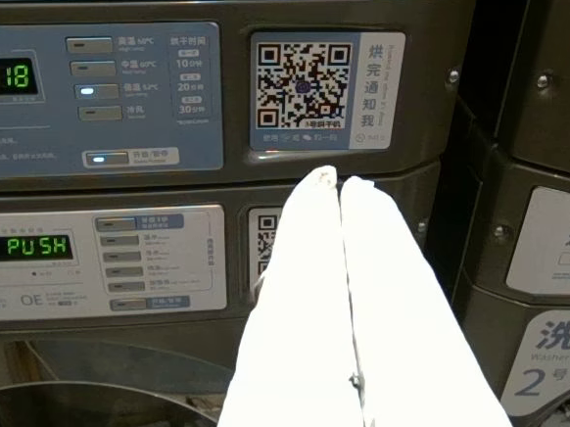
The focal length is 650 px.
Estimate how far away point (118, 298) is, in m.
0.503
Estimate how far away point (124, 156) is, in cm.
42.7
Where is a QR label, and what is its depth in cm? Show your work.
Position in the image: (303, 67)
Endpoints: (256, 85), (349, 85)
Apparent size = 349 - 256 = 93 px
True size: about 6.1 cm
Distance = focal length * true size / apparent size = 650 * 6.1 / 93 = 42.6 cm
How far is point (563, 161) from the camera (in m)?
0.474
